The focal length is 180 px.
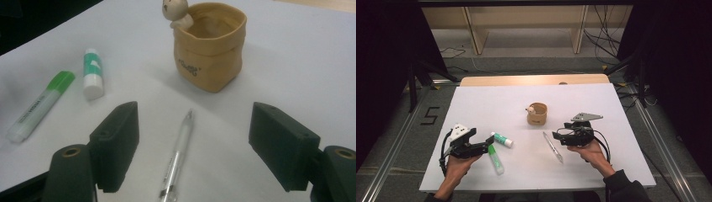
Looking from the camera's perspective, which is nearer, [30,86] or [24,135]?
[24,135]

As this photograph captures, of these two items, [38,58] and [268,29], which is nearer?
[268,29]

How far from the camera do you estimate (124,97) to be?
9.73 inches

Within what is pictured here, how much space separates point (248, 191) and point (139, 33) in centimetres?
31.1

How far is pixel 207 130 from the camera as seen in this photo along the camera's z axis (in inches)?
7.71

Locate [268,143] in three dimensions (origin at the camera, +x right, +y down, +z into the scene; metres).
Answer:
(0.042, 0.020, 0.084)

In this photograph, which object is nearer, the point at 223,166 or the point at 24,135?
the point at 223,166

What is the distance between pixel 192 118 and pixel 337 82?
0.168 meters

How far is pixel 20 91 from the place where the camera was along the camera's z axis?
0.298 meters

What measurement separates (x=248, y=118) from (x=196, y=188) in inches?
3.58

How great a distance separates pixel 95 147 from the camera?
0.066m

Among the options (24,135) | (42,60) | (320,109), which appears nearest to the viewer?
(320,109)

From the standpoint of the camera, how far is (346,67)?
214 millimetres

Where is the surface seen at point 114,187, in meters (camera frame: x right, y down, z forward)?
(-0.024, 0.033, 0.071)

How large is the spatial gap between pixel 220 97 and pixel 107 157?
17.3cm

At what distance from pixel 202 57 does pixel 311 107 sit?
0.126 m

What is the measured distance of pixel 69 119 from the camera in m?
0.241

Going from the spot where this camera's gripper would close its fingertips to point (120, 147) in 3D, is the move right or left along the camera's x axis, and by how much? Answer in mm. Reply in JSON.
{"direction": "left", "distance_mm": 32}

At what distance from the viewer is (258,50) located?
10.17 inches

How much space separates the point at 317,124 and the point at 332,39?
14.6 cm

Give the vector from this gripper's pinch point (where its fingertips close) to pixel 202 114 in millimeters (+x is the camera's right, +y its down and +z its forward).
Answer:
(19, 8, 97)

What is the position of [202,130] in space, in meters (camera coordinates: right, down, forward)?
(0.026, 0.032, 0.196)

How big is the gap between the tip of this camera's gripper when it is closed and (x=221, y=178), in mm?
87

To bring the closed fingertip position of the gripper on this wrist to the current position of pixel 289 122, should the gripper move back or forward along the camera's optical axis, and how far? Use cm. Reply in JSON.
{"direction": "back", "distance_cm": 3.6}

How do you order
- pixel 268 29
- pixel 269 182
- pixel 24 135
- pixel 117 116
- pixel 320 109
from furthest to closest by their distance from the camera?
pixel 268 29, pixel 24 135, pixel 320 109, pixel 269 182, pixel 117 116

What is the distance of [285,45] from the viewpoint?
0.836 ft

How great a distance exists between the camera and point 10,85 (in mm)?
312
